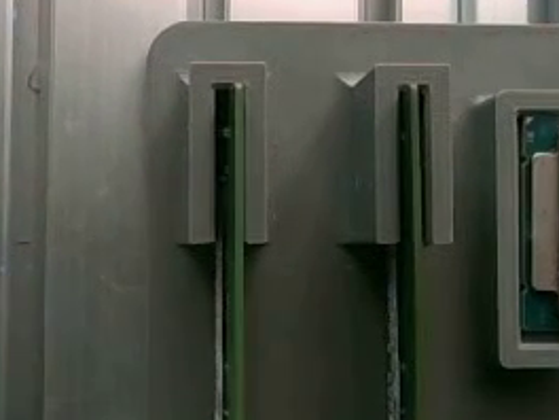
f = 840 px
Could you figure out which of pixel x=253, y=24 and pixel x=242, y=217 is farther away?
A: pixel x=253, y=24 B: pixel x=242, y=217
A
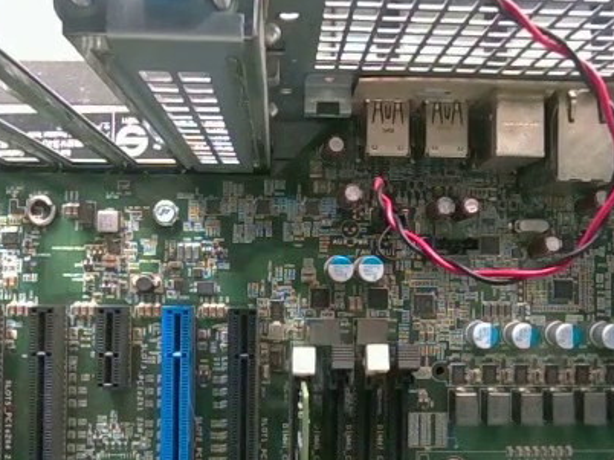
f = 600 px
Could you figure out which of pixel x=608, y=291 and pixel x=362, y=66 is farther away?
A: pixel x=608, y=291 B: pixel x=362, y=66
A
